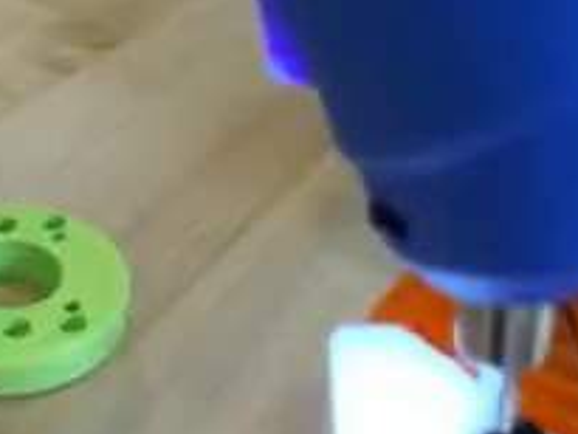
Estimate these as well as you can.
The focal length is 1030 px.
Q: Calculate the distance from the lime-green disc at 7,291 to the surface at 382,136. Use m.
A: Roughly 0.296 meters.
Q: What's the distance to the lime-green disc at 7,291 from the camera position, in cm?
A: It's 39.6 centimeters away.
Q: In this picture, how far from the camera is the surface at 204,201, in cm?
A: 46.7 centimeters.
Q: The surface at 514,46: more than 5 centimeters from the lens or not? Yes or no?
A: Yes
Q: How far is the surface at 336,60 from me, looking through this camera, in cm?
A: I'd say 12.5 centimeters.
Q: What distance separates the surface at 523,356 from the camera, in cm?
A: Its depth is about 14.9 centimeters.
